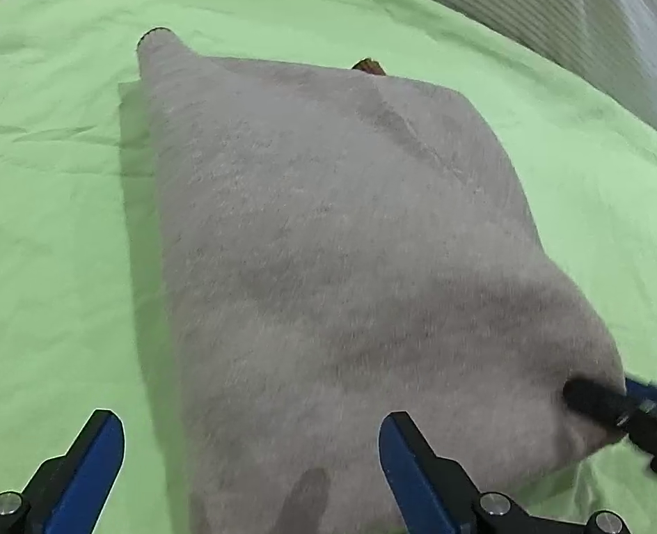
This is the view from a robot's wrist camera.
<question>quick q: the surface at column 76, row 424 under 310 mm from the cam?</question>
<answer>yes</answer>
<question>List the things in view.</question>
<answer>grey fabric, green cloth, black and blue grippers, striped pale material</answer>
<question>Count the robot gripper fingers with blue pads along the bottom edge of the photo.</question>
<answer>There are two blue-padded gripper fingers along the bottom edge.</answer>
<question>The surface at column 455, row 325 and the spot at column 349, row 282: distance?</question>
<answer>51 mm</answer>
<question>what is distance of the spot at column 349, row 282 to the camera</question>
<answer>175 mm</answer>
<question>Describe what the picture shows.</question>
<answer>A soft piece of grey fabric lies on a light green cloth while black and blue grippers reach in, one of them at the fabric's right-hand corner.</answer>
